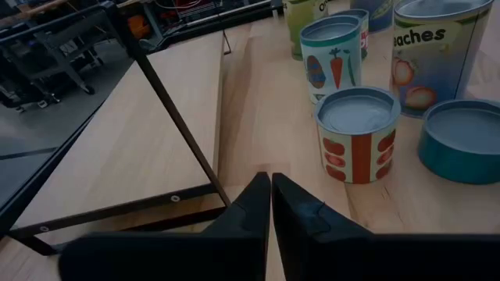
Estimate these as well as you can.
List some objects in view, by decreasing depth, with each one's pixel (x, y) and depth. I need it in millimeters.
- tomato can: [362, 15], 345 mm
- wooden shelf with black frame: [153, 142], 275 mm
- tomato can: [330, 46], 255 mm
- tomato can: [436, 45], 207 mm
- tomato can: [357, 126], 200 mm
- blue can: [459, 140], 192 mm

